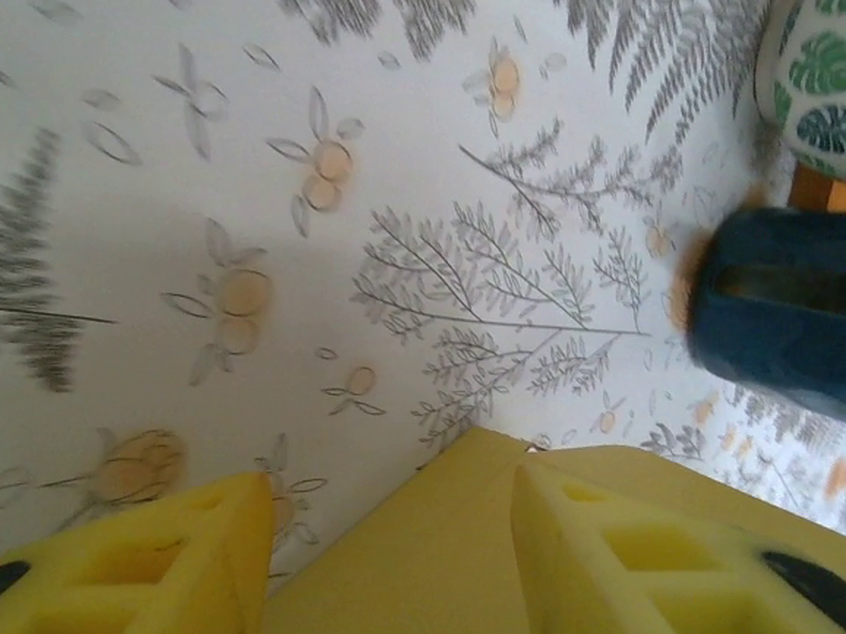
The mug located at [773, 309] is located 8.0in from the end effector's fingertips.
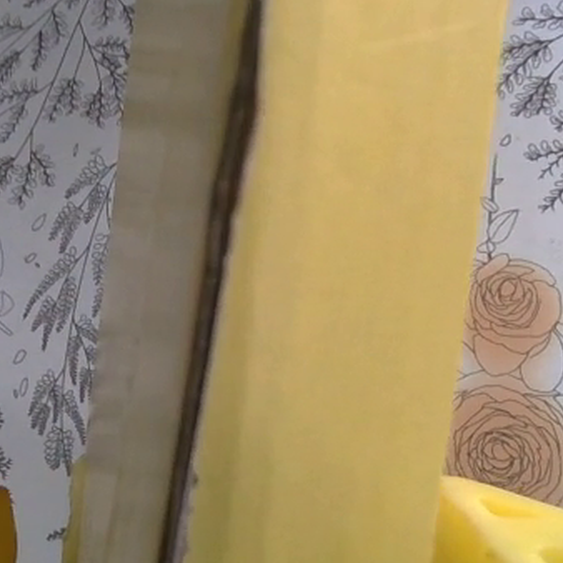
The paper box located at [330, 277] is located 2.1in from the end effector's fingertips.
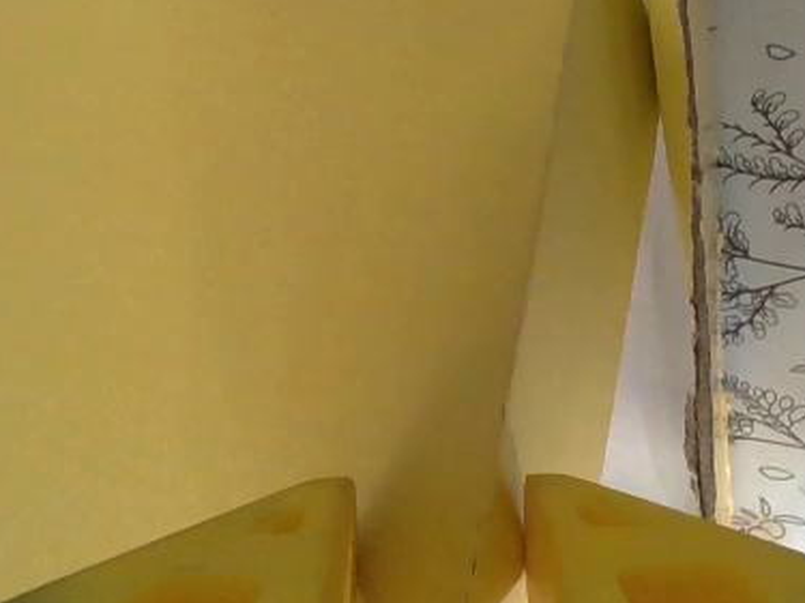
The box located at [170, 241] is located 2.4in from the end effector's fingertips.
